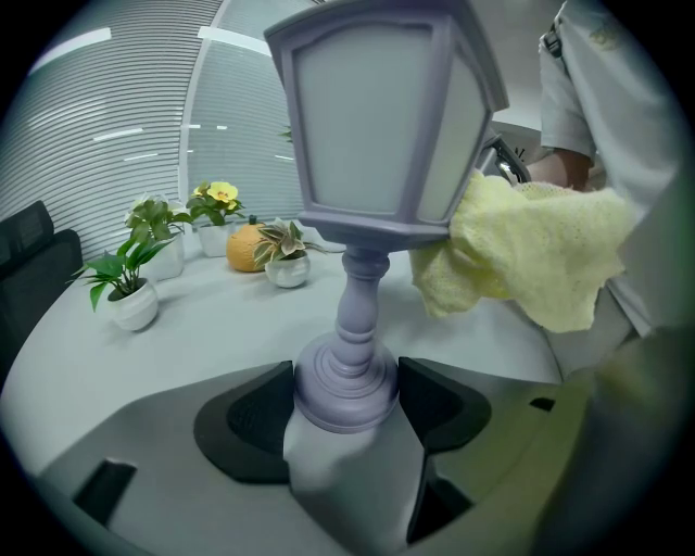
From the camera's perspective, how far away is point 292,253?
201mm

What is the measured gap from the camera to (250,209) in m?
0.682

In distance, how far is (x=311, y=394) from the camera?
0.292 feet

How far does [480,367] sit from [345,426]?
0.435ft

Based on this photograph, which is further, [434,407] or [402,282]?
[402,282]

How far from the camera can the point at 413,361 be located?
8.1cm

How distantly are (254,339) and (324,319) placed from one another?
7.1 cm

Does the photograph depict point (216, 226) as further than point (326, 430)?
Yes

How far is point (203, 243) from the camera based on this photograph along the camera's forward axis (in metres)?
0.274

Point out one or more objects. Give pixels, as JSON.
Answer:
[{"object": "crumpled yellow cloth", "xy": [521, 261]}, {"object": "upright lilac lantern-shaped lamp", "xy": [381, 109]}]

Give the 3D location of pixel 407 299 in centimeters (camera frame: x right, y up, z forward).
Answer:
(8.4, -2.8, 22.1)

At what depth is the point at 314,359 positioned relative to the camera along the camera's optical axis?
10.6cm

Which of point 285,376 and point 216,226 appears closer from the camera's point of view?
point 285,376

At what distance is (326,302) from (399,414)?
0.459ft

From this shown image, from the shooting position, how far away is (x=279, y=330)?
5.77 inches

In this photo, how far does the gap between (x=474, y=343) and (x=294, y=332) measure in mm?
189

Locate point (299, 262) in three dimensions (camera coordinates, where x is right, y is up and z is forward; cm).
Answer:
(-6.1, 2.1, 20.1)

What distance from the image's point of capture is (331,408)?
87mm
